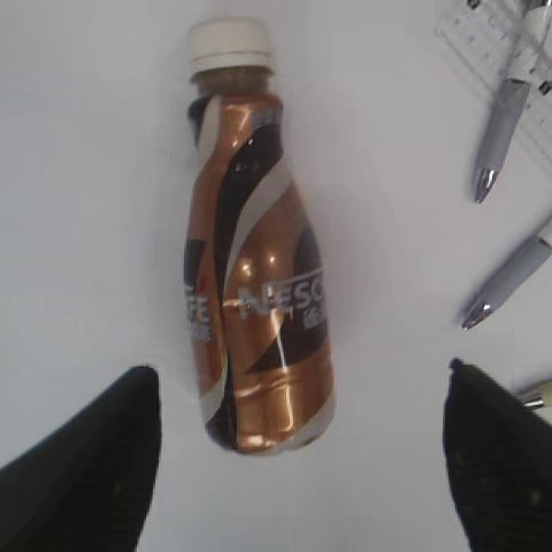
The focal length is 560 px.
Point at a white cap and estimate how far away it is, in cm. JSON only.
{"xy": [225, 40], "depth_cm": 20.8}
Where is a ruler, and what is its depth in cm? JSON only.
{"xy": [483, 29], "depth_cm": 25.2}
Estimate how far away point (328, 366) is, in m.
0.23
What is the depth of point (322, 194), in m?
0.26
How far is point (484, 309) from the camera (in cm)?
27.7
